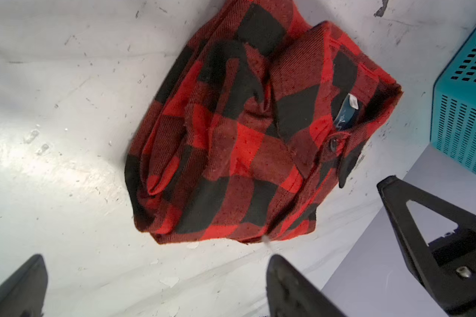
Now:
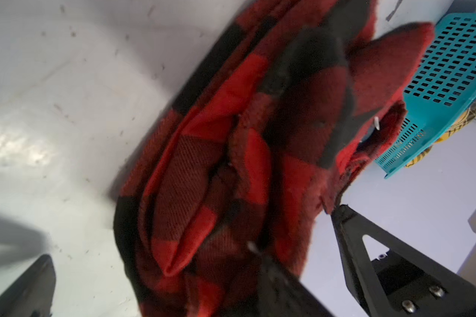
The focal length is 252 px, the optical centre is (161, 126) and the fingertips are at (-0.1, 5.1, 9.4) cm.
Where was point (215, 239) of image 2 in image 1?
[181, 178]
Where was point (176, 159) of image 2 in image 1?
[159, 130]
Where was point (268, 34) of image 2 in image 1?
[204, 48]
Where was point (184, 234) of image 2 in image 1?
[162, 172]
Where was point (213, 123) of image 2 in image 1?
[178, 105]
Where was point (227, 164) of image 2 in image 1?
[185, 127]
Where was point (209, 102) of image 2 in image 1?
[175, 93]
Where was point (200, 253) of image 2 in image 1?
[173, 188]
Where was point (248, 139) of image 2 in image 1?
[193, 108]
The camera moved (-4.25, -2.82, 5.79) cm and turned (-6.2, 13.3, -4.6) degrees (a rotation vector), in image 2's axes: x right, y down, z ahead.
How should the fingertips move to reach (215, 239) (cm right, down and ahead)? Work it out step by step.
Match in image 1: (181, 178)
Lens distortion: small
Corrected for the turn = (181, 178) rotated by (6.2, -13.3, 4.6) degrees = (119, 149)
Shift in x = 119 - 215 = -96 px
Pixels from centre = 119 - 161 = -42 px
Depth = (focal length × move right - pixels from centre × move ahead) / shift = (252 × (-4.25) - (-42) × 5.79) / (-96) = (-1071 - (-243.18)) / (-96) = -827.82 / (-96) = 8.6 cm
Right of the camera ≈ 1.8 cm
Down from the camera ≈ 3.6 cm
Offset = (right, down, depth) - fingertips = (1.8, 3.6, 8.6) - (-0.1, 5.1, 9.4) = (1.9, -1.5, -0.8) cm
Would the fingertips close on that exact spot? maybe
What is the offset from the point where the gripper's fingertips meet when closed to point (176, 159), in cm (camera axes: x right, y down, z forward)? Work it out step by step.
Match in image 1: (159, 130)
Lens distortion: small
Corrected for the turn = (159, 130) rotated by (6.2, -13.3, 4.6) degrees = (100, 100)
Shift in x = 100 - 176 = -76 px
Pixels from centre = 100 - 161 = -61 px
Depth = (focal length × move right - pixels from centre × move ahead) / shift = (252 × (-4.25) - (-61) × 5.79) / (-76) = (-1071 - (-353.19)) / (-76) = -717.81 / (-76) = 9.4 cm
Right of the camera = (x - centre x) × depth / focal length = (176 - 161) × 9.4 / 252 = 0.6 cm
Down from the camera = (y - centre y) × depth / focal length = (159 - 126) × 9.4 / 252 = 1.2 cm
Offset = (right, down, depth) - fingertips = (0.6, 1.2, 9.4) - (-0.1, 5.1, 9.4) = (0.7, -3.9, 0.0) cm
Would the fingertips close on that exact spot? no
